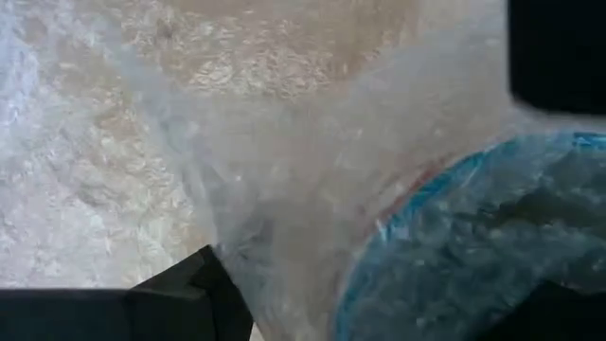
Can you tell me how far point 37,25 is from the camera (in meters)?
0.163

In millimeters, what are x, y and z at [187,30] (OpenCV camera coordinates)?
(-65, -78, 167)

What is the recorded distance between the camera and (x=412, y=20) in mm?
174

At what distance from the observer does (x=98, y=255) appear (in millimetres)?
158

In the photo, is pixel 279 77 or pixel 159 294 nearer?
pixel 159 294

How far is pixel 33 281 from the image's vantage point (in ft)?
0.512

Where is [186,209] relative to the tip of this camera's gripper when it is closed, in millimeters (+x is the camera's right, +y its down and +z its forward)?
(-74, 0, 53)

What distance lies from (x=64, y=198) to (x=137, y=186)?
38 mm

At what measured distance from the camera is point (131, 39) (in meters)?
0.165

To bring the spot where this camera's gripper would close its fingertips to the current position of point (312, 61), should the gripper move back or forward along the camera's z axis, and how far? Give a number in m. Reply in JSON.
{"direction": "forward", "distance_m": 0.060}

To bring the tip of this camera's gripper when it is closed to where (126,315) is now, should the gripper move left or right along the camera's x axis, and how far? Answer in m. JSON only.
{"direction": "left", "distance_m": 0.030}

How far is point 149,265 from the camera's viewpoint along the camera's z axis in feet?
0.523

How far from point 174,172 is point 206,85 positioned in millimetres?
50

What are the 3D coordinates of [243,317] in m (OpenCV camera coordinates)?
(-0.015, 0.036, 0.075)

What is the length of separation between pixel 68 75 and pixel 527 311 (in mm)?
212

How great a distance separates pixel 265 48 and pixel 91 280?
0.154 metres

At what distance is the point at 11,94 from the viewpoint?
0.161 meters

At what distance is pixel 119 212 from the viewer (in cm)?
16.0

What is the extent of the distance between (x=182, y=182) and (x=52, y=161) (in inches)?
2.69

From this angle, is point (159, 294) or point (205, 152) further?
point (205, 152)

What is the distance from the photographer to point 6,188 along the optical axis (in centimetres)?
15.8

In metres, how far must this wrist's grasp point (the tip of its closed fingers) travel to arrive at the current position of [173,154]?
0.102

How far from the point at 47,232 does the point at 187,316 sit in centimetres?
16.1

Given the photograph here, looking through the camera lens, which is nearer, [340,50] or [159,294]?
[159,294]

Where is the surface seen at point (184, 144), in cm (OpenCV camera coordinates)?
(-6.5, -1.5, 16.5)
